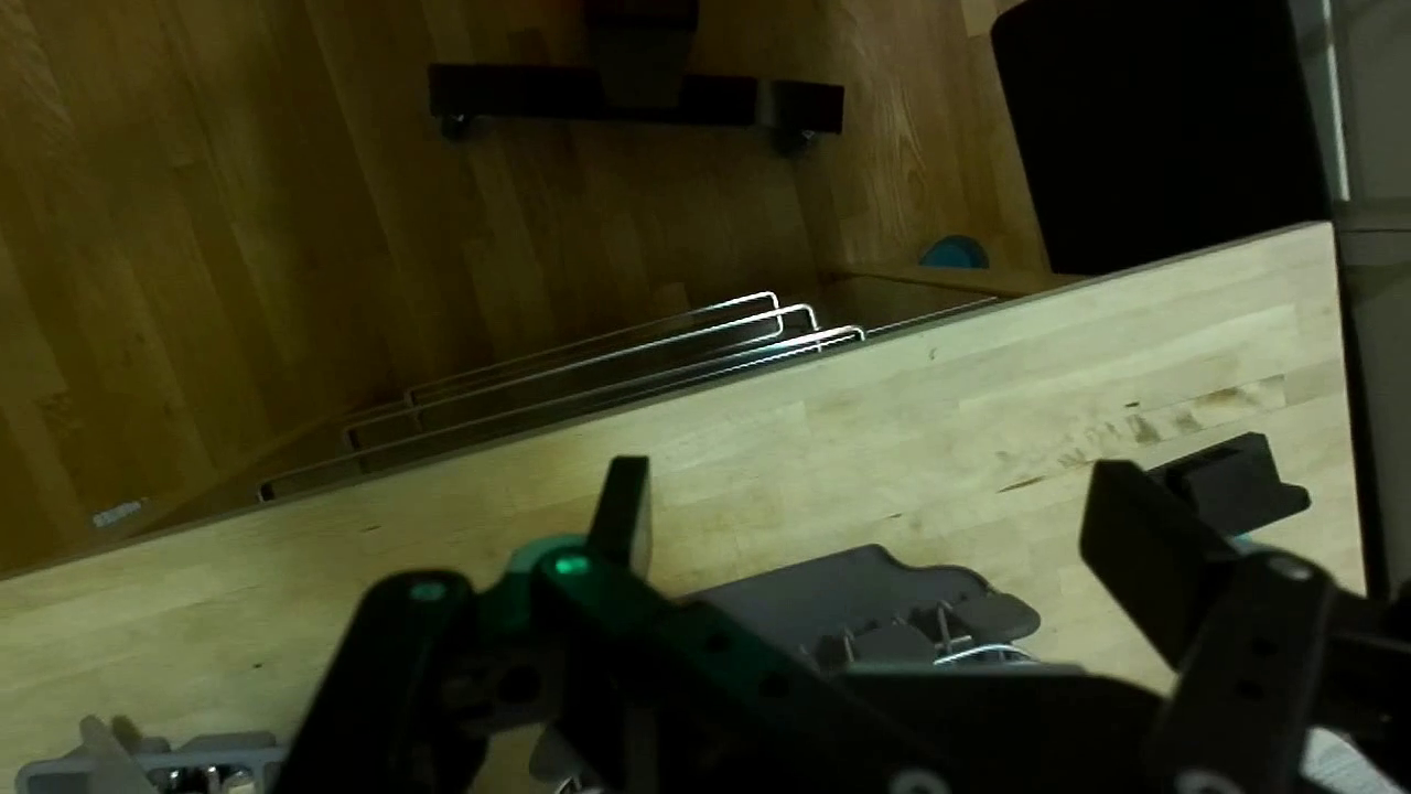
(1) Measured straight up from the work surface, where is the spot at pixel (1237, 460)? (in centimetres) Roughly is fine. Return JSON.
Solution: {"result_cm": 3}
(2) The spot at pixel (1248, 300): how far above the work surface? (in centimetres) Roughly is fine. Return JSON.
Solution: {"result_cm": 0}
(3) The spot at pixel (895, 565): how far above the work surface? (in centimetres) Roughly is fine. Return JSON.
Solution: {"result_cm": 2}
